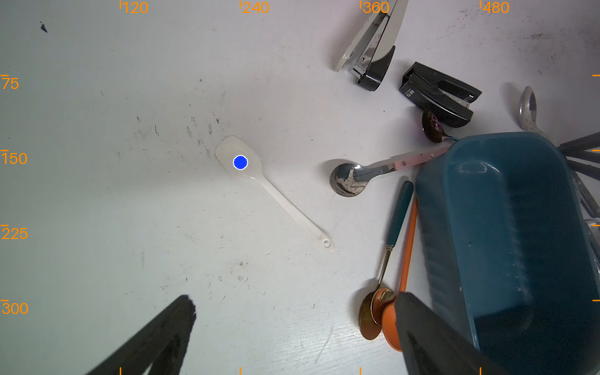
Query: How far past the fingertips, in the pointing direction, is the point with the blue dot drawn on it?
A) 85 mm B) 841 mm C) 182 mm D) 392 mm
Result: C
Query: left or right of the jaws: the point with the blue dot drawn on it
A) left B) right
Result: A
